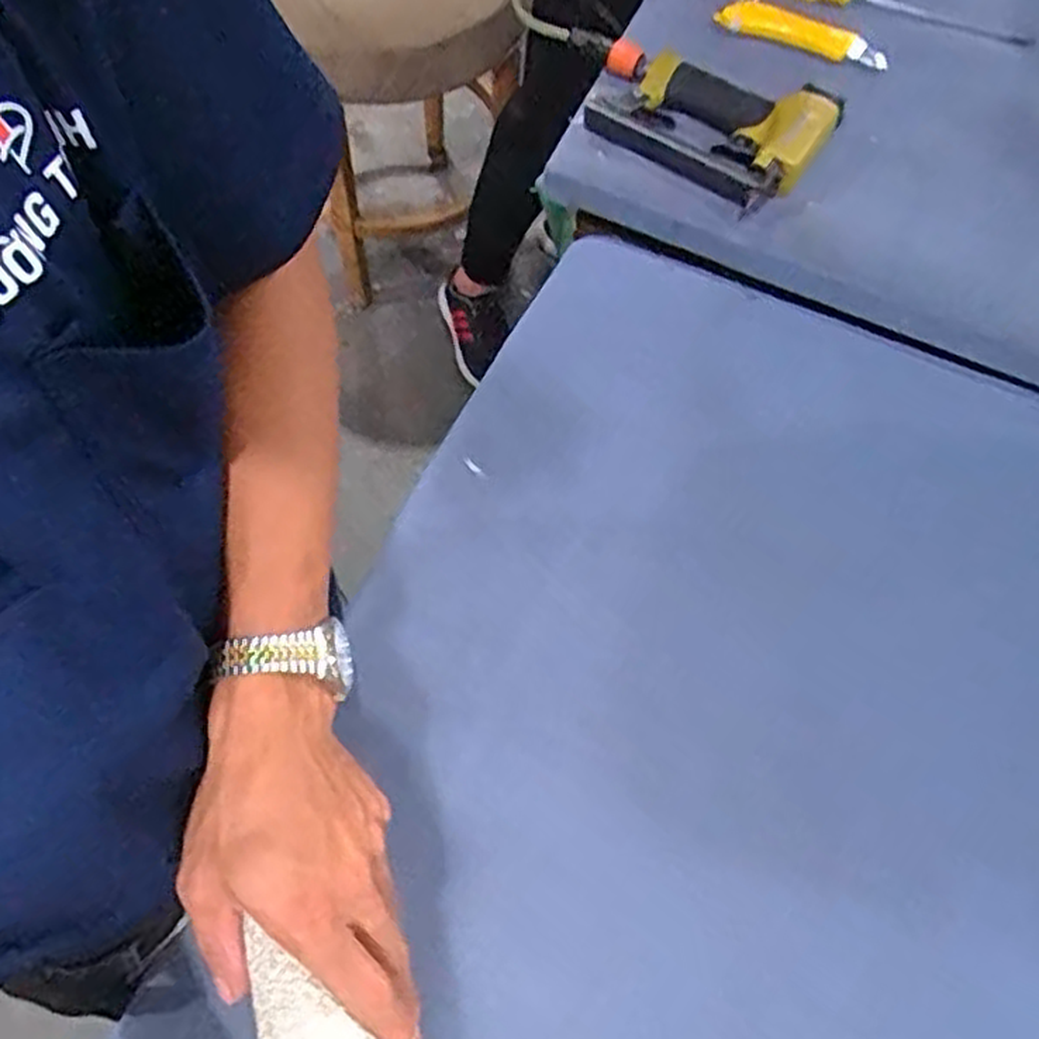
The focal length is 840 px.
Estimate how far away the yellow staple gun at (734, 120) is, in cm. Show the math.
Edge pixels: (605, 65), (808, 166)
Physical size ≈ 20.8 cm
Size in pixels = √((808 − 605)² + (166 − 65)²) = 227 px
Depth = focal length × physical size / size in pixels = 840 × 20.8 / 227 = 77.0 cm
